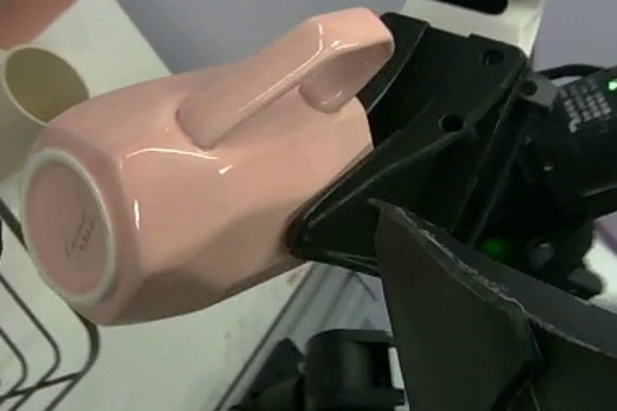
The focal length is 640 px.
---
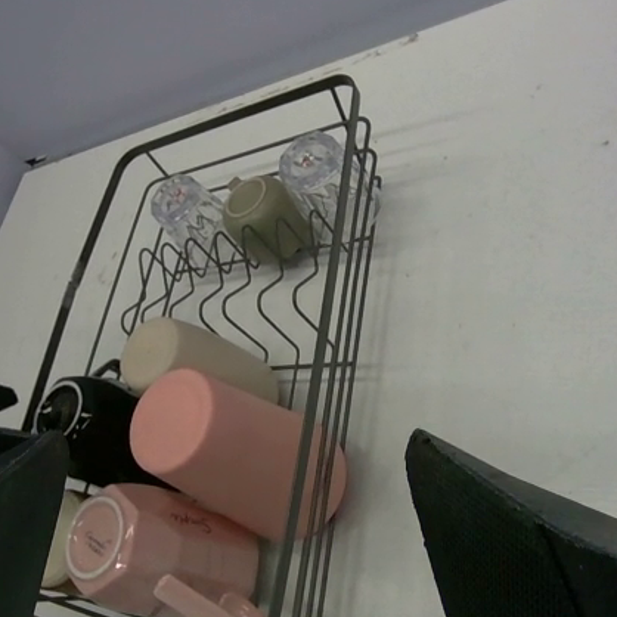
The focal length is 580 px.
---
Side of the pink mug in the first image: left.
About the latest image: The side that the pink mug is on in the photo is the left.
